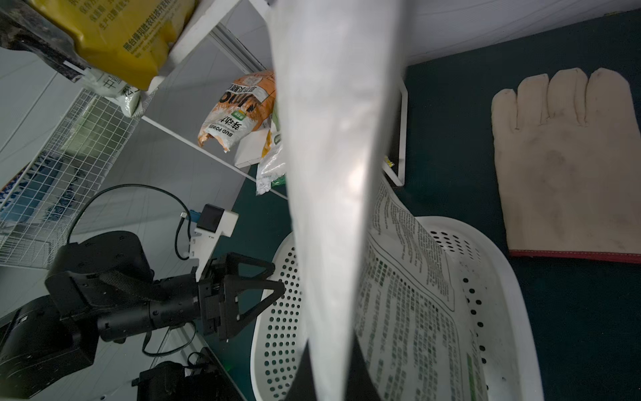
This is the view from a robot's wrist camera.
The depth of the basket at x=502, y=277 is 7.3 in.
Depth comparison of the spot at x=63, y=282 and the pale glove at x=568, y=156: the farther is the pale glove at x=568, y=156.
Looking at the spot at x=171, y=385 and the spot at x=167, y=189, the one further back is the spot at x=167, y=189.
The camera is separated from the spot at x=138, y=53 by 8.1 in.
